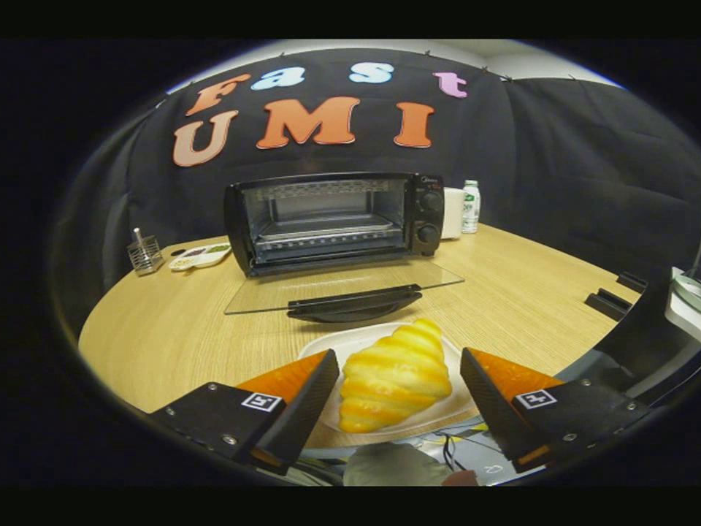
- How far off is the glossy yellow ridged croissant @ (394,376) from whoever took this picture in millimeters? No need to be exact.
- around 129 mm
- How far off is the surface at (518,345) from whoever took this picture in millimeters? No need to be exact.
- around 197 mm
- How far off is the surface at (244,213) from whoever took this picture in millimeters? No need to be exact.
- around 355 mm
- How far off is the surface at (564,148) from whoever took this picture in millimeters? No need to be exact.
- around 562 mm
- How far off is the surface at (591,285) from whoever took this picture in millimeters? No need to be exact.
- around 286 mm
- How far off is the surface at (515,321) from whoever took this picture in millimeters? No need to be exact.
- around 237 mm
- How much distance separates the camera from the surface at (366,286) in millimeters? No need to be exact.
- around 364 mm
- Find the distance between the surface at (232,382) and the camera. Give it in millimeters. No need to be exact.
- around 182 mm
